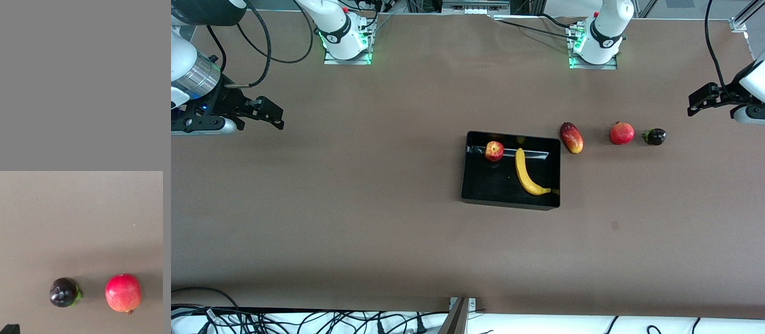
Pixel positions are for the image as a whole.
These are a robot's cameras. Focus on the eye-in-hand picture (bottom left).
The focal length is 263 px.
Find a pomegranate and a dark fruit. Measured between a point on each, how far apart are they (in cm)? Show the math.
Pomegranate: pixel (123, 293), depth ≈ 53.1 cm
Dark fruit: pixel (64, 291), depth ≈ 55.2 cm
Offset across the image ≈ 12.3 cm
Depth offset = 55.2 − 53.1 = 2.1 cm
Total distance = √(offset across the image² + depth offset²) = √(12.3² + 2.1²) = 12.5 cm
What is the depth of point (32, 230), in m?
0.586
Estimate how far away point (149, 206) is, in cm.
56.4
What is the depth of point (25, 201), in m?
0.575
